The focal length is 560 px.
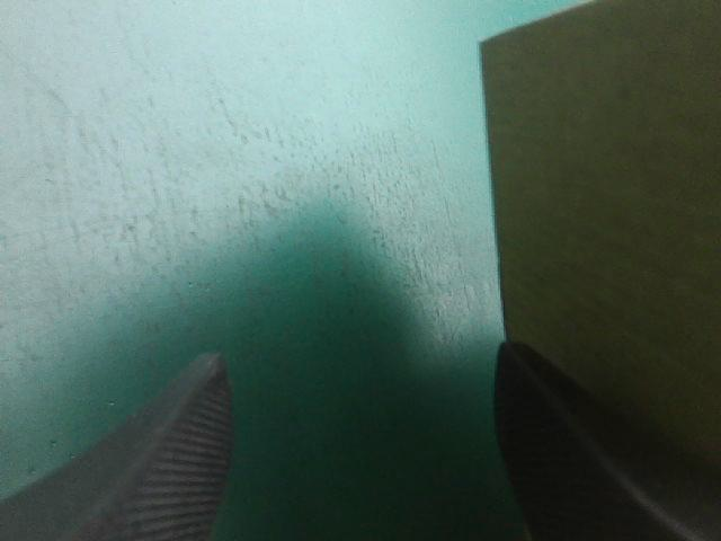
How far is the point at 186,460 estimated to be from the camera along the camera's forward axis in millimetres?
92

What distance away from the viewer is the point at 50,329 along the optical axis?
258 mm

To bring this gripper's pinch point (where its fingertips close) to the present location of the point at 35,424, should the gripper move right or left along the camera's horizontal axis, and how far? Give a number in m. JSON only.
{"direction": "left", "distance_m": 0.141}

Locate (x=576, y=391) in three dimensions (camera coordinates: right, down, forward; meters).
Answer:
(0.037, 0.025, 0.094)

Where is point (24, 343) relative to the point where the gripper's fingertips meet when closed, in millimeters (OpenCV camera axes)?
(-149, 13, 130)

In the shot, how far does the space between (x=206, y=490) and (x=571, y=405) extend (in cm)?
6.5

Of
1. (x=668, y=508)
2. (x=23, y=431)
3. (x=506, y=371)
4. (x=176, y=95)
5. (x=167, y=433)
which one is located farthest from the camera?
(x=176, y=95)

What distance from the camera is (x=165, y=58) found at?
32.5 cm

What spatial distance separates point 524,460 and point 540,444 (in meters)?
0.010

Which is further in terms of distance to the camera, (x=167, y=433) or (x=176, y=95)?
(x=176, y=95)

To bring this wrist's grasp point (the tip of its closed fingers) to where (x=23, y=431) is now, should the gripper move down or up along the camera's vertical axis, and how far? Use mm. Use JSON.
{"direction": "down", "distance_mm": 49}

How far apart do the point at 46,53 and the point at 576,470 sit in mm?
308

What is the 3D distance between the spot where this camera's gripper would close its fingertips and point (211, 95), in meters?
0.262

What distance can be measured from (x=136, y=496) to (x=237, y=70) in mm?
313

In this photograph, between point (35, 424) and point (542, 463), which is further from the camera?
point (35, 424)

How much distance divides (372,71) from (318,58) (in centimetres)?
3.8

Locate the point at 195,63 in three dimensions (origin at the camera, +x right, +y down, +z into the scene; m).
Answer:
(-0.096, -0.107, 0.334)

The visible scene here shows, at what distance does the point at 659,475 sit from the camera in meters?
0.070

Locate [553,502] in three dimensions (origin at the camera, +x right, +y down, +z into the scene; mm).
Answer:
(32, 42, 91)

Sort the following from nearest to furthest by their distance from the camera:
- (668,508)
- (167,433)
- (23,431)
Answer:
(668,508) < (167,433) < (23,431)

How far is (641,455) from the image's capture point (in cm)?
7.5

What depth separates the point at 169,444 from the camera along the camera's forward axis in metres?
0.085

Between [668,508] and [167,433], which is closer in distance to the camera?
[668,508]

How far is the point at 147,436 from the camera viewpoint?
0.277 feet

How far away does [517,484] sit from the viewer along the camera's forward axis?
108 millimetres

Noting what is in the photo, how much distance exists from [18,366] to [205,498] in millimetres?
190

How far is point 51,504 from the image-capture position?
0.068 m
